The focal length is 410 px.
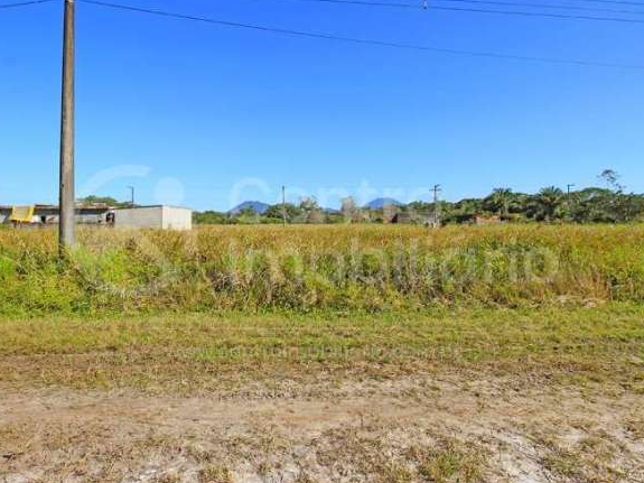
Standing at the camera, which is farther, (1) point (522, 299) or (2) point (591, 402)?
(1) point (522, 299)

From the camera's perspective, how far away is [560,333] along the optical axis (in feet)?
18.4

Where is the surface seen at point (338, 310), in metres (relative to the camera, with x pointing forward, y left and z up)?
(7.05, -0.28, -1.20)

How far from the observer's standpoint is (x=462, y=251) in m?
9.29

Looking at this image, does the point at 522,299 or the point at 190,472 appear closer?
the point at 190,472

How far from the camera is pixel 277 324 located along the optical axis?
6085mm

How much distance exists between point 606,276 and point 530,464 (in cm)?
774

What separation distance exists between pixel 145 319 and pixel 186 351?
1.89m

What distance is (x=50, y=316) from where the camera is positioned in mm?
6467

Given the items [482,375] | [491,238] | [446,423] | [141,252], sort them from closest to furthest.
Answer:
[446,423] → [482,375] → [141,252] → [491,238]

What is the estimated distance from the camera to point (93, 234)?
1018cm

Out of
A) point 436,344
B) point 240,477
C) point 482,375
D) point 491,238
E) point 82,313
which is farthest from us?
point 491,238

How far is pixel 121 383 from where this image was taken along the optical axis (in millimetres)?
3737

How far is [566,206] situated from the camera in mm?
63492

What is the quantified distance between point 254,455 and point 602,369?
3.65 meters

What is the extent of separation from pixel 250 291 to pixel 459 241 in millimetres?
5507

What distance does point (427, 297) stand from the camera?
7796 millimetres

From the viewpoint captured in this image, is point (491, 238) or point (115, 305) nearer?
point (115, 305)

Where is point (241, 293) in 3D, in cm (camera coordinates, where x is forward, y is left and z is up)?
(755, 150, -96)

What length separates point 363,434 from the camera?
9.42ft

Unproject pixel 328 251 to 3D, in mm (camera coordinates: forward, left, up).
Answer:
(8995, -141, -225)

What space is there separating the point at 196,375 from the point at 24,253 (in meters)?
6.78

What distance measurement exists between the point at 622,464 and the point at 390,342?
9.19 feet
